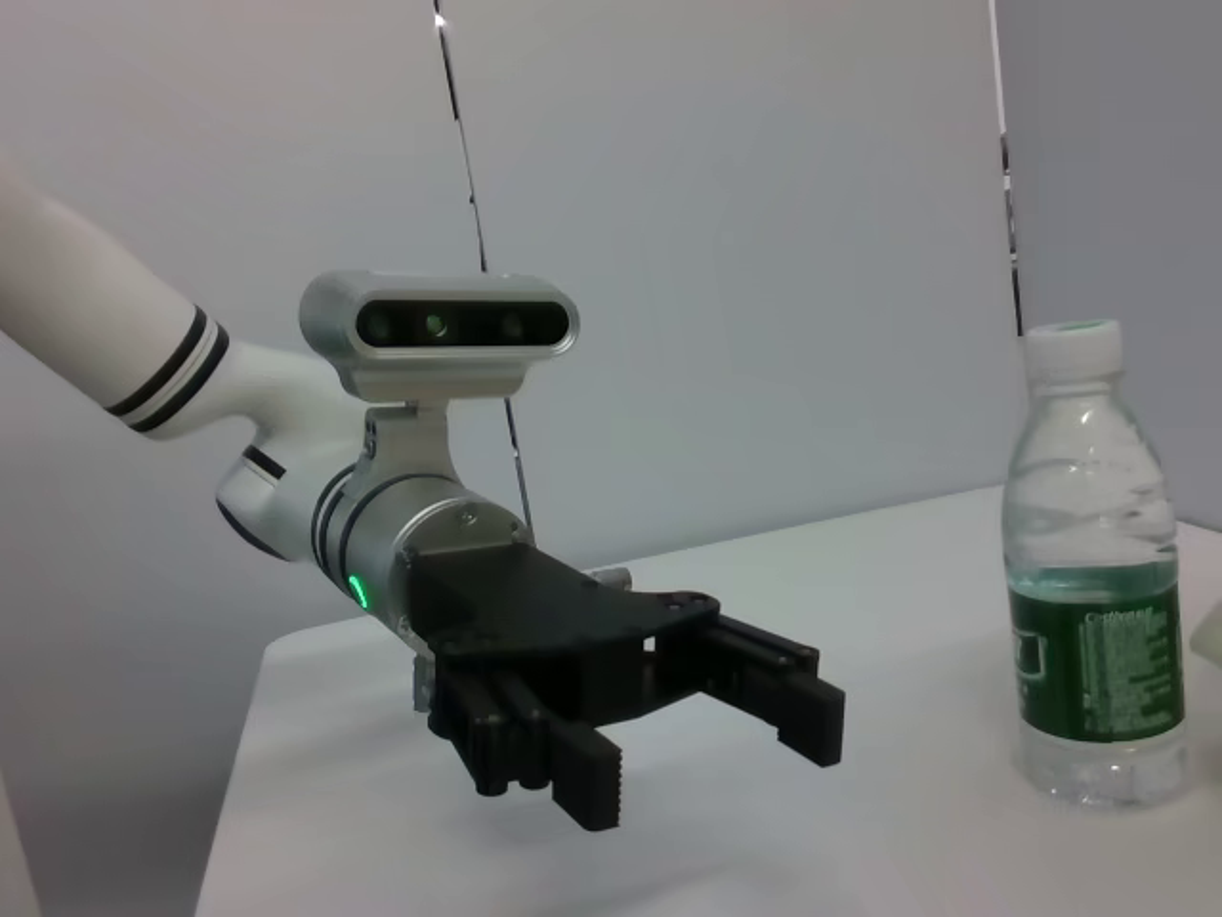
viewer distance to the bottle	41.1 cm
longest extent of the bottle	17.5 cm
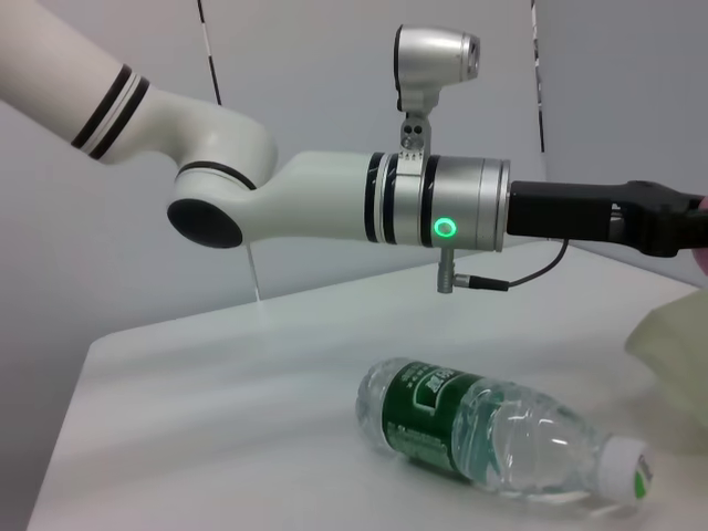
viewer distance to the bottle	36.6 cm
